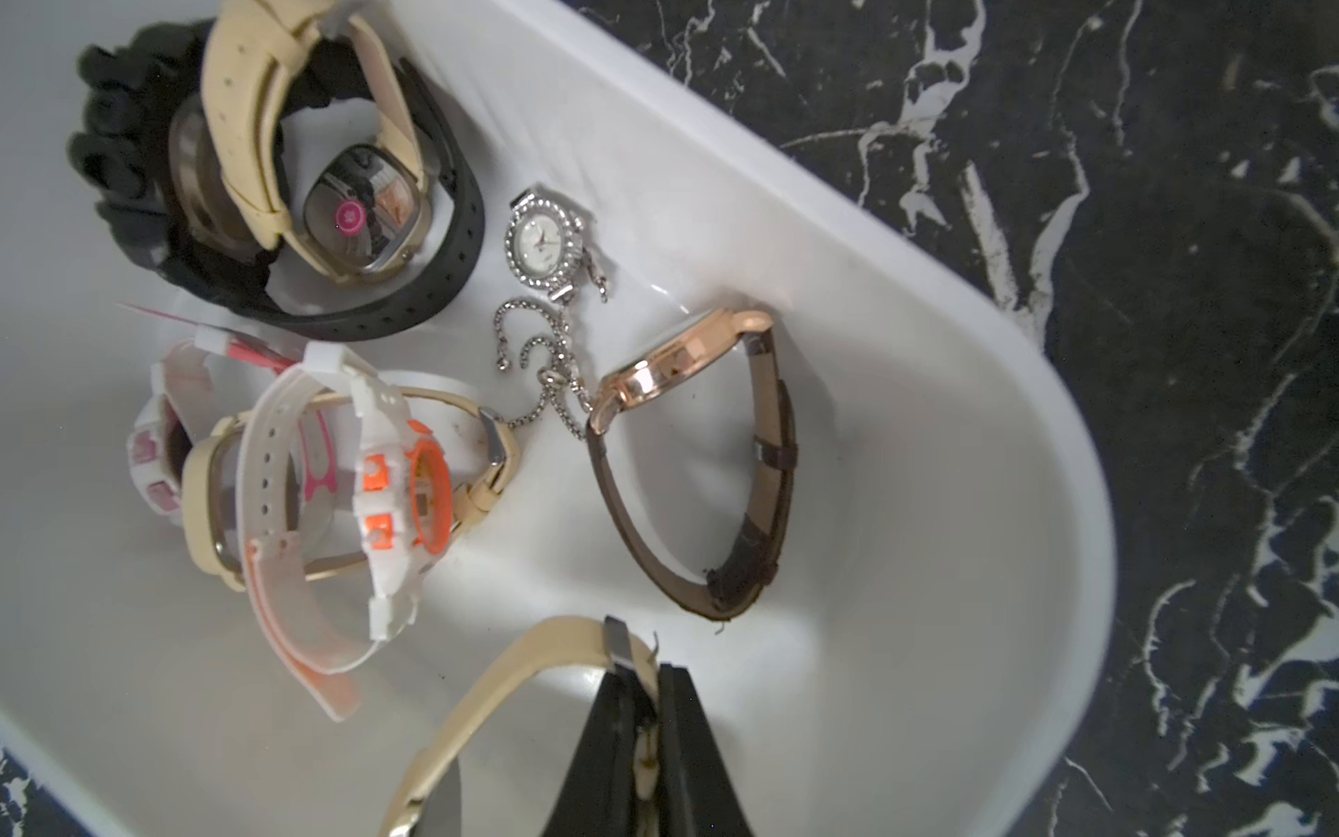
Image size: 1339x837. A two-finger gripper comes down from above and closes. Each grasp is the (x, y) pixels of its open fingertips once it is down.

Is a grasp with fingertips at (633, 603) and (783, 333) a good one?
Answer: No

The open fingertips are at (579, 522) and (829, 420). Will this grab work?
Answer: No

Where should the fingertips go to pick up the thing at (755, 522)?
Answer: [[661, 321], [755, 620]]

